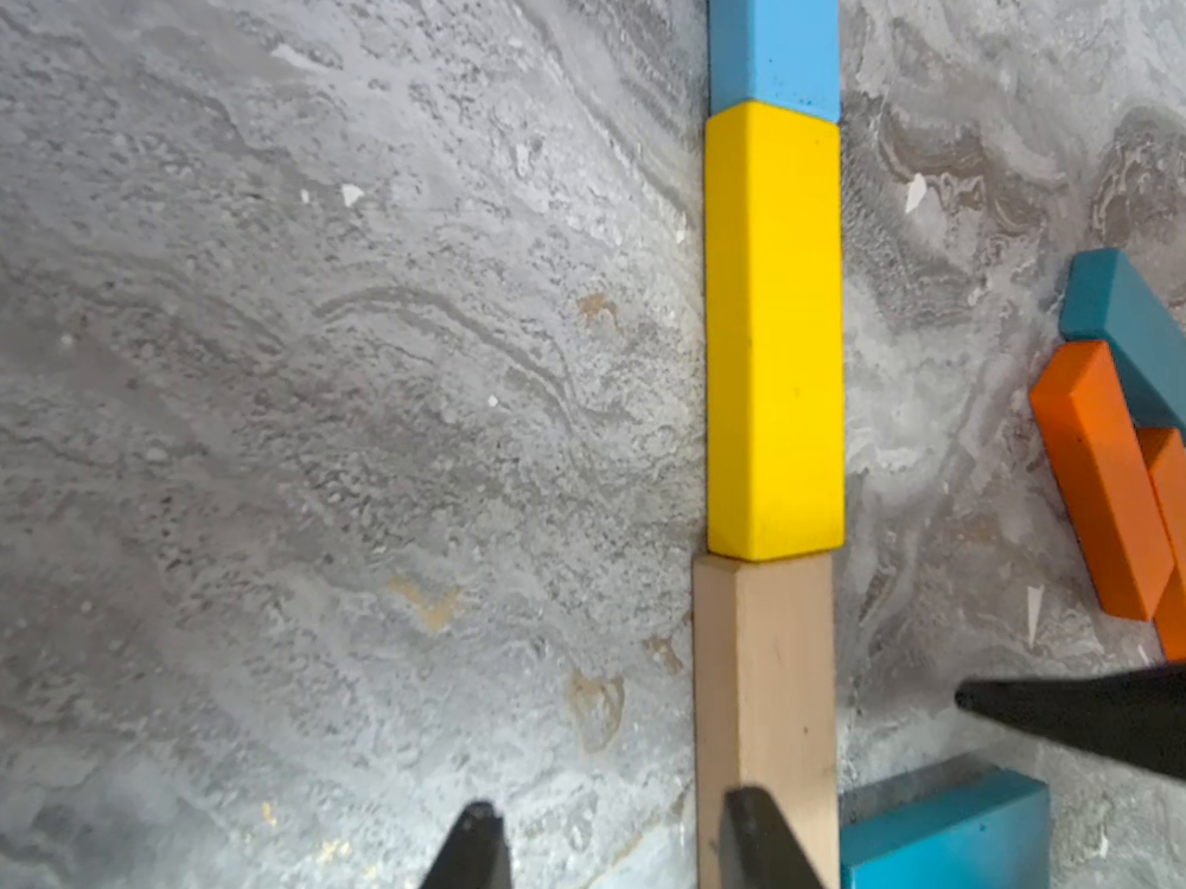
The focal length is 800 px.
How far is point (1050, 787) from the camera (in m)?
0.23
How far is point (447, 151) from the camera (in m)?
0.14
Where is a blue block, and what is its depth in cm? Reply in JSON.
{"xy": [775, 13], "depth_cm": 16.9}
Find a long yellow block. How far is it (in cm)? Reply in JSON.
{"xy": [775, 152], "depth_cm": 16.8}
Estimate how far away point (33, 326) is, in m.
0.11
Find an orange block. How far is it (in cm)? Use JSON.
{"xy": [1083, 419], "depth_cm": 24.4}
